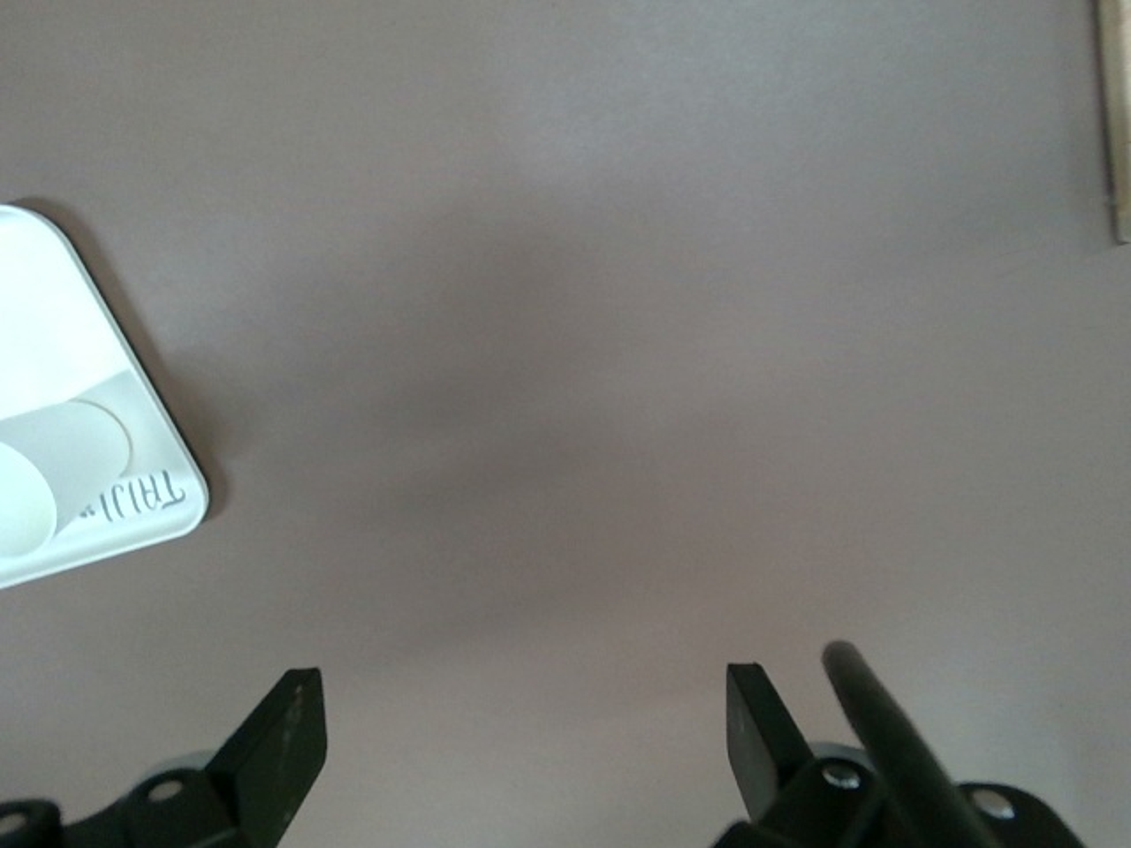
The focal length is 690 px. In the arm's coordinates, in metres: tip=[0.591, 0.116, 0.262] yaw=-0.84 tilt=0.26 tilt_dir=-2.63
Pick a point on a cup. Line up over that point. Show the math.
Cup: pixel (64, 451)
Spot straight below the gripper: (571, 364)
Error right in the image ≈ -0.283 m
Error up in the image ≈ -0.034 m
Image right, in the arm's axes = (cos(yaw), sin(yaw)) = (cos(-0.84), sin(-0.84)) = (0.667, -0.745)
Image up, in the arm's axes = (-sin(yaw), cos(yaw)) = (0.745, 0.667)
Move = error right × image right + error up × image up = -0.283 × (0.667, -0.745) + (-0.034) × (0.745, 0.667) = (-0.214, 0.188) m
Goal = tip + move = (0.591, 0.116) + (-0.214, 0.188) = (0.377, 0.304) m
Length of the move = √((-0.214)² + 0.188²) = 0.285 m
Lined up before moving (within 0.02 m)? 0.285 ≥ 0.02, so no
